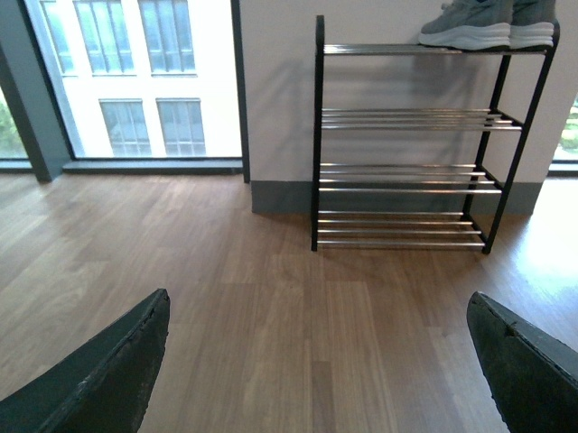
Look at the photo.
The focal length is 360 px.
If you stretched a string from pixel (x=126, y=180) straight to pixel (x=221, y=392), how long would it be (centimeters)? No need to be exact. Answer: 111 centimeters or so.
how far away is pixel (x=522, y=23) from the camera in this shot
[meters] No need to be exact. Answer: Roughly 0.66 meters from the viewpoint.
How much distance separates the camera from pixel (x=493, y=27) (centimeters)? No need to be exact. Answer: About 65 centimeters from the camera.
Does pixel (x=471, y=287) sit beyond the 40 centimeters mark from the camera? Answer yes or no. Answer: yes
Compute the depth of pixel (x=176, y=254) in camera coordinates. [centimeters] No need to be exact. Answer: That's 100 centimeters.
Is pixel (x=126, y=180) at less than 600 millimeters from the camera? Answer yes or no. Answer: no
